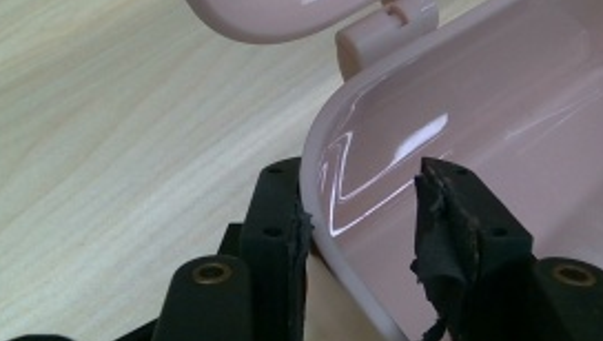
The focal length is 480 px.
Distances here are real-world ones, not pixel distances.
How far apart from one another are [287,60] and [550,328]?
0.657 ft

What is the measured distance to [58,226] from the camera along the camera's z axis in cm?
20.7

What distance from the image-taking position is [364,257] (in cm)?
20.4

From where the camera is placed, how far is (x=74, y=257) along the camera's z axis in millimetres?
201

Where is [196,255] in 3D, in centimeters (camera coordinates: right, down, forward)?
(-4.4, 3.6, 20.3)

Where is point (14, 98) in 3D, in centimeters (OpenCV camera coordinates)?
(-13.4, -3.4, 23.0)

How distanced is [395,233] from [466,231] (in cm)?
13.1

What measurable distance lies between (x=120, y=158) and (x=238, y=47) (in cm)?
7.9

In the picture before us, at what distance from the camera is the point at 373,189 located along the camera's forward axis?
0.684ft

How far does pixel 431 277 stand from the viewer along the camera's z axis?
0.264ft

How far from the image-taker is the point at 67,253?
202 mm

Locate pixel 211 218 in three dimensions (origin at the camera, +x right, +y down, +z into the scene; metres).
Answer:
(-0.038, 0.021, 0.209)

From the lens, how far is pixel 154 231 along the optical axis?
0.677 feet

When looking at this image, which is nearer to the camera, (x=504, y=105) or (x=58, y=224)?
(x=58, y=224)

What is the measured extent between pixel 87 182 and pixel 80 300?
0.051 meters

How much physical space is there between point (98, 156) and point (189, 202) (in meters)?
0.048

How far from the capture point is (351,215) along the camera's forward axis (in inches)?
8.16

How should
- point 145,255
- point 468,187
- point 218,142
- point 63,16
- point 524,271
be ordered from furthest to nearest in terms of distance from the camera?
point 63,16
point 218,142
point 145,255
point 468,187
point 524,271

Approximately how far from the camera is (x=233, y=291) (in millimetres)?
67

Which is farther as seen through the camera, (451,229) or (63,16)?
(63,16)

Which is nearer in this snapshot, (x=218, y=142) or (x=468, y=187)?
(x=468, y=187)

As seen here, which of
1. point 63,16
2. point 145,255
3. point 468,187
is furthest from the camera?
point 63,16

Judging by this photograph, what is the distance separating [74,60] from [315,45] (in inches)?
4.68
